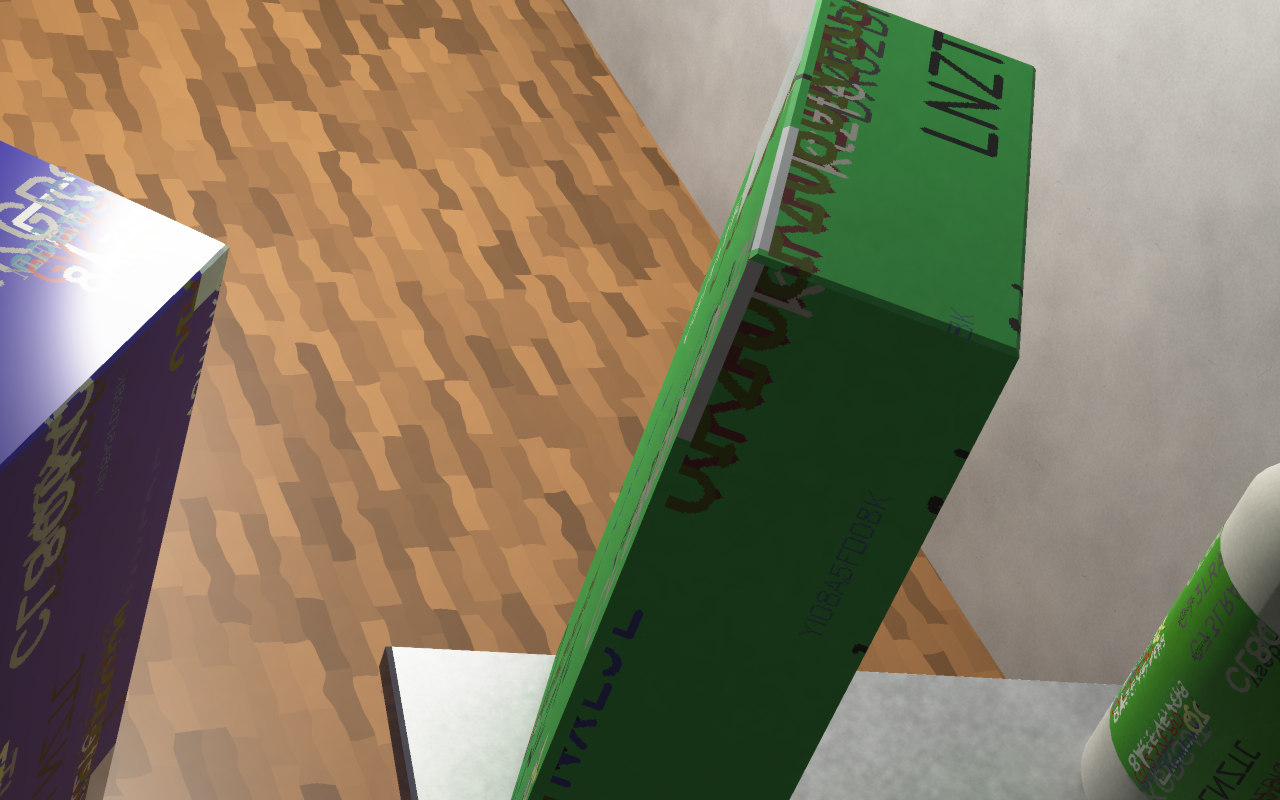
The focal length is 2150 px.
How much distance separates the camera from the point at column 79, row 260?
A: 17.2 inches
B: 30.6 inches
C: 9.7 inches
A
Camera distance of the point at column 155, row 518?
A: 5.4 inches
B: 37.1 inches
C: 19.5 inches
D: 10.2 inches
C
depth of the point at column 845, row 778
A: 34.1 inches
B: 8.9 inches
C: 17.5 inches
C
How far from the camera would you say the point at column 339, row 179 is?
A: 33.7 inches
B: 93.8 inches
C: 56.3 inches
A
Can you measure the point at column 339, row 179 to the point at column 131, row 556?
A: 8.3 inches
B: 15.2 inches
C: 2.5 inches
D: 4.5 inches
B
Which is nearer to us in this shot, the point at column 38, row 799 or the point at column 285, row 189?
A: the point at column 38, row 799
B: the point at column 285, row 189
A
